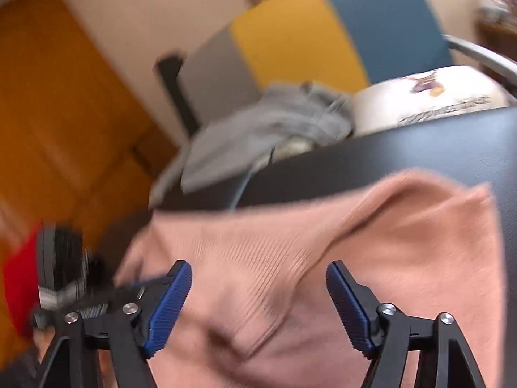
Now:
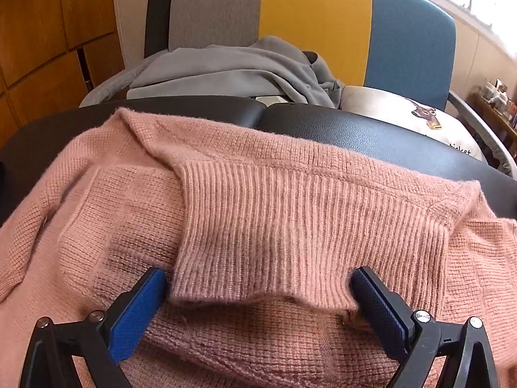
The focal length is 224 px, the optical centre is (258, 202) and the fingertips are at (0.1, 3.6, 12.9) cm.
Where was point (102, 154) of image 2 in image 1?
[147, 252]
